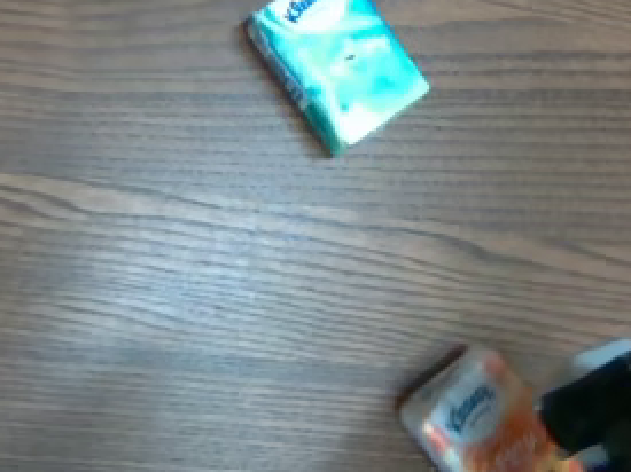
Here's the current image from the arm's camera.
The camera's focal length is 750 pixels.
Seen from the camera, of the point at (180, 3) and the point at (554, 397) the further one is the point at (180, 3).
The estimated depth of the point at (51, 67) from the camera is 32.4 centimeters.
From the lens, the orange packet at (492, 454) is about 34.0 centimeters away.
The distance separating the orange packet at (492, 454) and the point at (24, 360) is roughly 20.8 centimeters.
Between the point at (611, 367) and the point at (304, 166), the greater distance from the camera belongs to the point at (304, 166).
